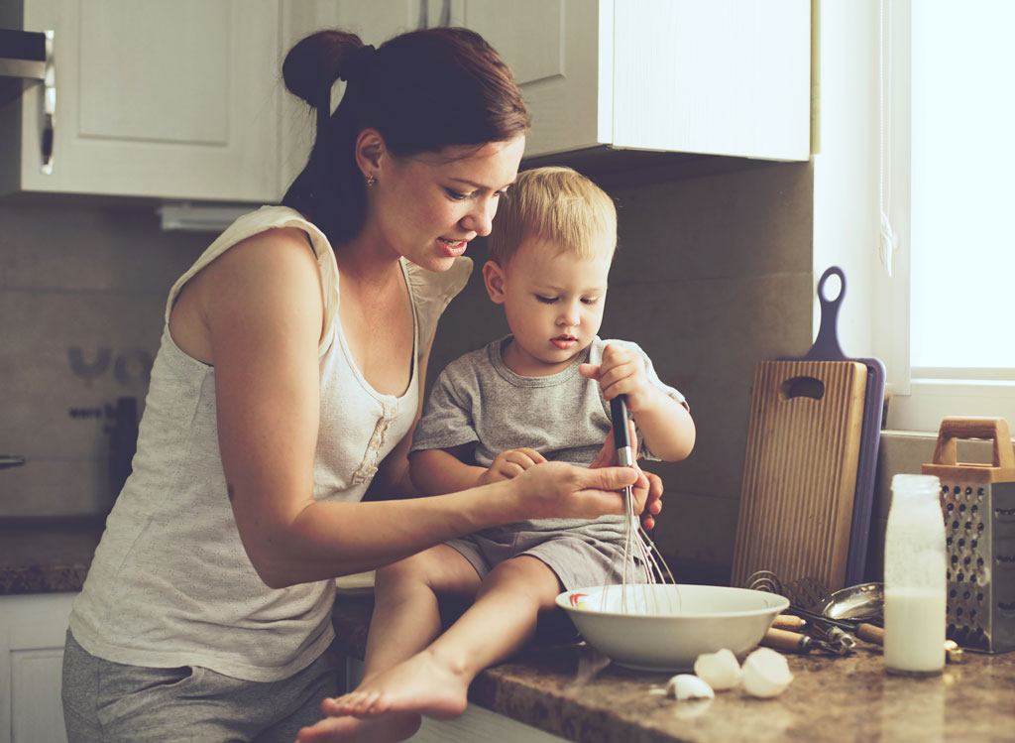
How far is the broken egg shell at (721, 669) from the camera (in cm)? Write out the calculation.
Opposite edges: (693, 670), (741, 670)
Real size ≈ 4.1 cm
Apparent size = 741 − 693 = 48 px
Focal length ≈ 1090 px
Depth = focal length × real size ÷ apparent size = 1090 × 4.1 ÷ 48 = 93.1 cm
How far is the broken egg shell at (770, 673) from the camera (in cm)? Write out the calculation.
Opposite edges: (742, 677), (793, 677)
Real size ≈ 4.3 cm
Apparent size = 793 − 742 = 51 px
Depth = focal length × real size ÷ apparent size = 1090 × 4.3 ÷ 51 = 91.9 cm
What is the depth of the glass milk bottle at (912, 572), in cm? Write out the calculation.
Opposite edges: (914, 473), (913, 672)
Real size ≈ 18.2 cm
Apparent size = √((914 − 913)² + (672 − 473)²) = 199 px
Depth = focal length × real size ÷ apparent size = 1090 × 18.2 ÷ 199 = 99.7 cm
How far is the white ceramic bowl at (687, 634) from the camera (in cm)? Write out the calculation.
Opposite edges: (556, 605), (789, 605)
Real size ≈ 20.8 cm
Apparent size = 789 − 556 = 233 px
Depth = focal length × real size ÷ apparent size = 1090 × 20.8 ÷ 233 = 97.3 cm
